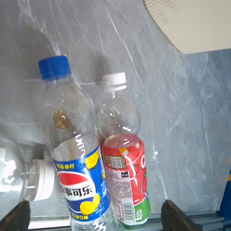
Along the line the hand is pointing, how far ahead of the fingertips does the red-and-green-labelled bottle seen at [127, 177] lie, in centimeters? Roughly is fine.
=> 9 centimeters
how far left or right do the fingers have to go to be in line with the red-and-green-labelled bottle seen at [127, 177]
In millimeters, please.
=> 43 millimeters to the right
